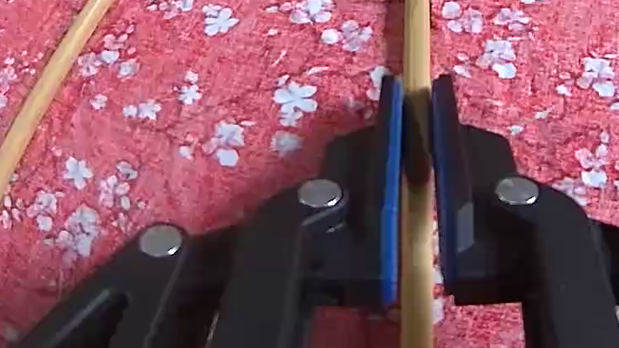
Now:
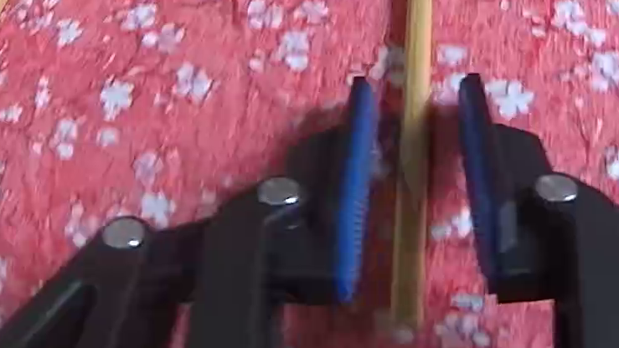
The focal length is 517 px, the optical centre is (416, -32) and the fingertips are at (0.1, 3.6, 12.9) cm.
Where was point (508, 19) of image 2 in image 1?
out of view
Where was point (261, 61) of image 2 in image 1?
[466, 67]
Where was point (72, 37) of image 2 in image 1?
[225, 26]
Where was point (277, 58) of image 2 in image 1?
[483, 66]
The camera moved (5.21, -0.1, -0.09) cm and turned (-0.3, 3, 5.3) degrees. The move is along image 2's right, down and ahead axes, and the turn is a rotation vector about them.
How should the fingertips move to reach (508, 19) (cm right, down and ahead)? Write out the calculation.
In image 1: out of view, so can't triangulate
Depth ≈ 14.6 cm
Right of the camera = (x - centre x) · depth / focal length = (508 - 416) · 14.6 / 517 = 2.6 cm
Down from the camera = (y - centre y) · depth / focal length = (19 - (-32)) · 14.6 / 517 = 1.4 cm
From the fingertips = (right, down, depth) - fingertips = (2.6, 1.4, 14.6) - (0.1, 3.6, 12.9) = (2.5, -2.2, 1.7) cm
Is that point where the fingertips would close? no
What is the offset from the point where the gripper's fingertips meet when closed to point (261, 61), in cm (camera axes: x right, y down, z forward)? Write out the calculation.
In image 1: (466, 67)
Lens distortion: small
Corrected for the turn = (466, 67) rotated by (0.3, -3, -5.3) degrees = (448, 60)
Disparity in x = 448 - 261 = 187 px
Pixels from centre = 448 - 416 = 32 px
Depth = (focal length · move right - pixels from centre · move ahead) / disparity = (517 · 5.21 - 32 · (-0.09)) / 187 = (2693.57 - (-2.88)) / 187 = 2696.45 / 187 = 14.4 cm
Right of the camera ≈ -4.5 cm
Down from the camera ≈ 2.7 cm
From the fingertips = (right, down, depth) - fingertips = (-4.5, 2.7, 14.4) - (0.1, 3.6, 12.9) = (-4.6, -0.9, 1.5) cm
Is that point where the fingertips would close? no
